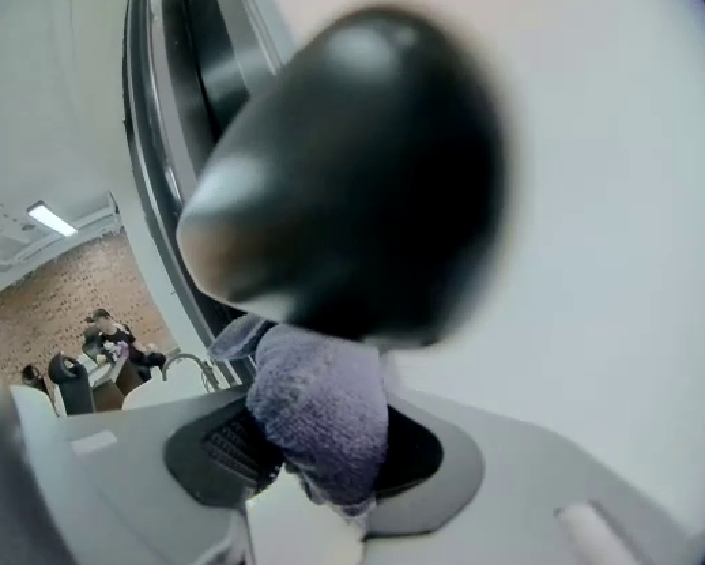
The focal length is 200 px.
**Depth-wise, the surface at x=138, y=255 or the surface at x=304, y=400: which comes first?**
surface at x=304, y=400

**Camera-to-surface at x=300, y=358 range? Give it in inches. Number only.**
3.0

**does the surface at x=212, y=415 exceed 1in in distance from the camera**
Yes

**Looking at this photo, is the surface at x=294, y=379 or the surface at x=475, y=385 farther from where the picture was taken?**
surface at x=475, y=385

**please estimate depth for the surface at x=357, y=400
Give it in inches. Number only.**
3.0

